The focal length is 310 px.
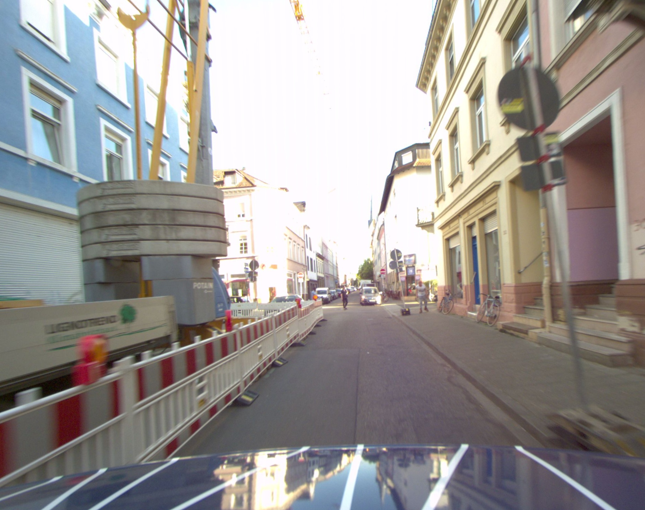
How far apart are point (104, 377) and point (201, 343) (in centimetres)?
418

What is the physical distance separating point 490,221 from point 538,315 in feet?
12.3

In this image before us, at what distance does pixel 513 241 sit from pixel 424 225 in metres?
8.80

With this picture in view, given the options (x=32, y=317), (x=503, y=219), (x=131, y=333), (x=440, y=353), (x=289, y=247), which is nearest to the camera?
(x=131, y=333)

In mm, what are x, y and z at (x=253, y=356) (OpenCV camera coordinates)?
(-1136, 1727, 5240)

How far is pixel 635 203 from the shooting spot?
3917 millimetres

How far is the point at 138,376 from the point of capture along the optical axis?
102 inches

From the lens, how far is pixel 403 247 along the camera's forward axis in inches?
1199

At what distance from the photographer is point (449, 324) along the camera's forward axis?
10.3 meters

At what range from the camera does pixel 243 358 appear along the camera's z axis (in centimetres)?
472

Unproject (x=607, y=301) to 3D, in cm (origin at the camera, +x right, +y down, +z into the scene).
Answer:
(545, 87, 516)

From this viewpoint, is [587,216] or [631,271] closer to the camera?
[631,271]

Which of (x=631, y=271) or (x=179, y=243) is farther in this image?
(x=179, y=243)

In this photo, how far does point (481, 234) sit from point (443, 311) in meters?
4.64

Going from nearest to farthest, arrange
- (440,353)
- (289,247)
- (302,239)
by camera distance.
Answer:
(440,353) → (289,247) → (302,239)

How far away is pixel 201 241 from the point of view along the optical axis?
21.7 ft

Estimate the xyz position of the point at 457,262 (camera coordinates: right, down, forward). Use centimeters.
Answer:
(643, 37, 1386)

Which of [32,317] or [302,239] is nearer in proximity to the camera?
[32,317]

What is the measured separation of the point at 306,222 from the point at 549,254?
135ft

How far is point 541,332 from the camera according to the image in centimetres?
589

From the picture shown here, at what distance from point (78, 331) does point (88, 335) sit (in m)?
0.12

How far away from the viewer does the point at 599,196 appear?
5.47m

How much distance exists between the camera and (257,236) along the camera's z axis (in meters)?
30.9
